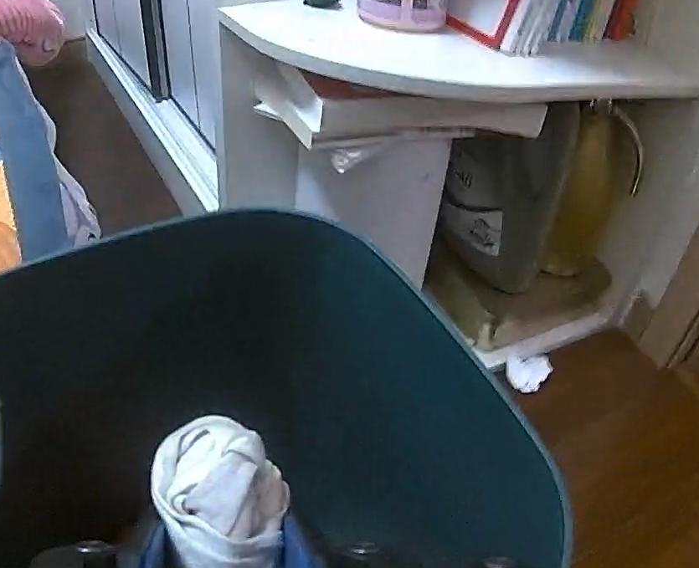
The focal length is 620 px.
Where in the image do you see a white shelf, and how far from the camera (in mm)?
(454, 56), 566 mm

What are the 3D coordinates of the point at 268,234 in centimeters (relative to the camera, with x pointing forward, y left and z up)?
(29.7, 3.8, 2.4)

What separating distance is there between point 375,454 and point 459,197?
555mm

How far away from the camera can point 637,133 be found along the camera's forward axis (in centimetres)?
77.1

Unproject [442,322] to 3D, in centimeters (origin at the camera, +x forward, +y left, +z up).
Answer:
(24.6, -3.7, -1.5)

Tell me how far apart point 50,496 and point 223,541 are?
24.9 centimetres

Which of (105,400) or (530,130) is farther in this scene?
(530,130)

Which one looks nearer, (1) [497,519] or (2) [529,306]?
(1) [497,519]

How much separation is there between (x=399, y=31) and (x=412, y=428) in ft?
1.50

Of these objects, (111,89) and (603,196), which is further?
(111,89)

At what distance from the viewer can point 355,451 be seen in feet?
1.08

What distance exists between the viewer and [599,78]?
59.6 cm

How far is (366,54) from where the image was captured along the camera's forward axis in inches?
21.44

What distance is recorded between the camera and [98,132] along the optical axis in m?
1.25

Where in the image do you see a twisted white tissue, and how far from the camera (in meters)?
(225,500), 0.117 meters

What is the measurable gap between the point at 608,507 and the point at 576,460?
7.7 cm

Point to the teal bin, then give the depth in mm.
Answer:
[321,341], 321 mm

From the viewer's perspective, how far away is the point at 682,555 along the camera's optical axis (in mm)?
658

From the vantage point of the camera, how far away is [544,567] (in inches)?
7.08

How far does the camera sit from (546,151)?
718mm
